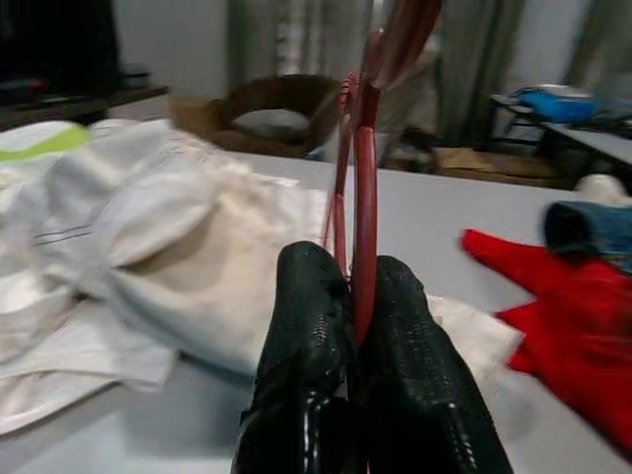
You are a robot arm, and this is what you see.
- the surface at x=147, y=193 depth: 29.6 centimetres
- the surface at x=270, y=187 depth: 50.9 centimetres
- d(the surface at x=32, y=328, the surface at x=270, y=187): 30.4 centimetres
